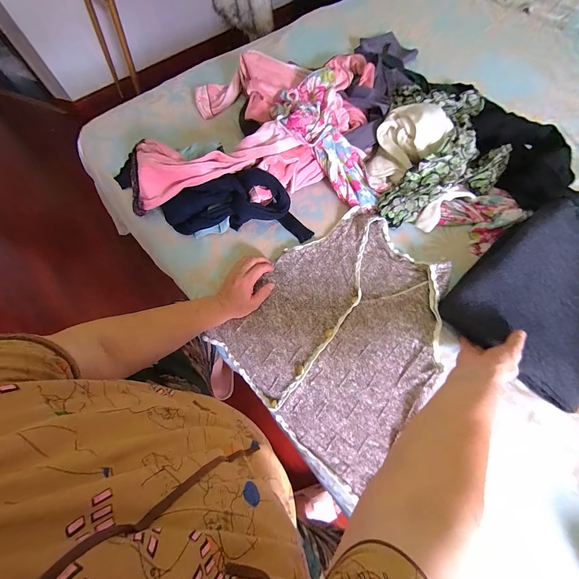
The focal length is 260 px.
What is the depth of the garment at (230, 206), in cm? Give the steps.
Endpoints: (165, 221), (311, 230)
Physical size: about 32.4 cm
Size in the image = sqrt((311 - 165)^2 + (230 - 221)^2) = 146 px
Distance from the camera = focal length * physical size / size in the image = 260 * 32.4 / 146 = 57.7 cm
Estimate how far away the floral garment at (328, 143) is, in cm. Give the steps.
Endpoints: (315, 70), (362, 208)
Physical size: about 34.7 cm
Size in the image = sqrt((362 - 315)^2 + (208 - 70)^2) = 146 px
Distance from the camera = focal length * physical size / size in the image = 260 * 34.7 / 146 = 61.8 cm
